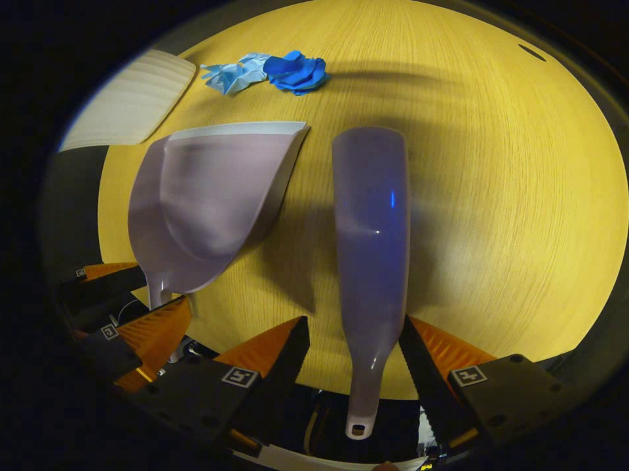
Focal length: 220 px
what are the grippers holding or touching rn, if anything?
Handles of two purple-grey plastic tools
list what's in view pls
A dustpan, a long purple-grey tool with a handle, two crumpled blue wads, a whitish ridged object and black-and-orange gripper fingers on a round wood-look table.
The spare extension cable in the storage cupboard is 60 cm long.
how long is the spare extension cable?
The spare extension cable is 60 cm long.
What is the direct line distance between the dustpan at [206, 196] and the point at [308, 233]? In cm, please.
About 11.3 centimetres, straight-line.
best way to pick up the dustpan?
Grip it by the handle
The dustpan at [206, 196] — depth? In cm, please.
18.3 centimetres from the camera.
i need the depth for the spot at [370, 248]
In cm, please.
It's about 9.5 centimetres away.
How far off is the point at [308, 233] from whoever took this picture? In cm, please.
Estimated at 15.7 centimetres.
